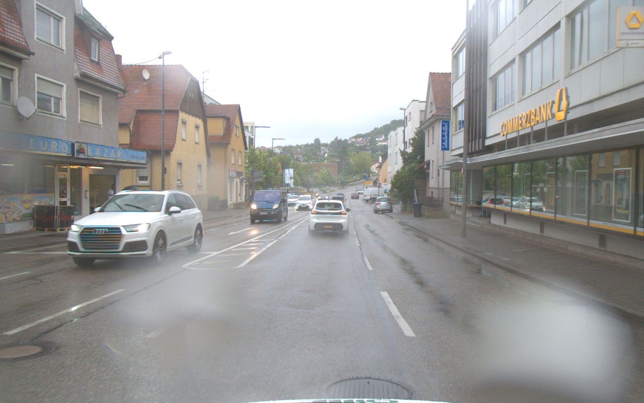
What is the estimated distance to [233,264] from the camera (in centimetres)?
1301

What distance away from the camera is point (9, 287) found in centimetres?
963

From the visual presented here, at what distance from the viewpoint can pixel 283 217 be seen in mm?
33023

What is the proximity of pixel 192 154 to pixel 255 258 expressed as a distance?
29379 millimetres

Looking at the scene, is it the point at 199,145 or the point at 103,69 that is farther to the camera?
the point at 199,145

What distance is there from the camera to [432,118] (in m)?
44.0

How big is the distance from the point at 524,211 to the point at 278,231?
36.9ft

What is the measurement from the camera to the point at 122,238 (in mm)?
12169

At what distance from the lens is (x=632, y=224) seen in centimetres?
1474

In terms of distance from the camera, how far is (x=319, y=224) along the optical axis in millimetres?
21758

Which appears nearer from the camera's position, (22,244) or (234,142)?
(22,244)

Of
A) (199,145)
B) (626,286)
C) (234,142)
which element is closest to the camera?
(626,286)

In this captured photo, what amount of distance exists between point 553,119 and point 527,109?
209 inches

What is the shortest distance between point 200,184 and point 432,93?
21.8m

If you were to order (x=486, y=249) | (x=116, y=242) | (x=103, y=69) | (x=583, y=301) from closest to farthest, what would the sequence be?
(x=583, y=301)
(x=116, y=242)
(x=486, y=249)
(x=103, y=69)

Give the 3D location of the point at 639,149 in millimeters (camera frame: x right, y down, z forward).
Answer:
(6931, -1036, 12026)

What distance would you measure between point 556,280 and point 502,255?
4.71 metres

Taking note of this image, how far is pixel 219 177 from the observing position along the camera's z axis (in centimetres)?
5461

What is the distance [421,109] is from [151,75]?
30062 mm

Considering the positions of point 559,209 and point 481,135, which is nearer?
point 559,209

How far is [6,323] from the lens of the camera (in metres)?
6.85

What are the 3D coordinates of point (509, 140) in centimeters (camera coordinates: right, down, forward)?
(773, -233, 2294)

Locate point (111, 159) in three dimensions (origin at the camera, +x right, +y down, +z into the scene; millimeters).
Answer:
(-10038, -1713, 25176)
